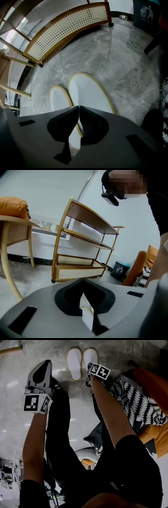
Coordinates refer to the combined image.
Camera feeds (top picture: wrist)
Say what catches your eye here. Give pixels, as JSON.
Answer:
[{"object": "black bin", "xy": [145, 13]}]

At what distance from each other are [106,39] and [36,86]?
0.562 m

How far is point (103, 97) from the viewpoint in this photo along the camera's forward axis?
0.145m

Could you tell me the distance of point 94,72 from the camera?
0.177 meters

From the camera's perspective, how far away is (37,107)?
23.7 centimetres

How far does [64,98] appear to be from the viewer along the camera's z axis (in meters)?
0.172

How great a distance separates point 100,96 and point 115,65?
0.405ft

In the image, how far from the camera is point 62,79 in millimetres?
217

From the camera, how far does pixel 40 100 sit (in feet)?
0.779

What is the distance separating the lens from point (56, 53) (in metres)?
0.302

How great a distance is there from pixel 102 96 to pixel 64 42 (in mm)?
368

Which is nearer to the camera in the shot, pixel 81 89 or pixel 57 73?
pixel 81 89

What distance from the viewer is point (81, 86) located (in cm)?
16.9

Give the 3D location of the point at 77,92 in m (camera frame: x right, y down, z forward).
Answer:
(-0.021, 0.029, 0.167)

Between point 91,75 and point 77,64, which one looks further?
point 77,64

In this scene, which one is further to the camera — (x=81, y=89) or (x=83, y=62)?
(x=83, y=62)

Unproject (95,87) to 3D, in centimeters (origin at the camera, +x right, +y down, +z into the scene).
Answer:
(3.6, 1.2, 15.8)

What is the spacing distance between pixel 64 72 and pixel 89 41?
22.8 cm
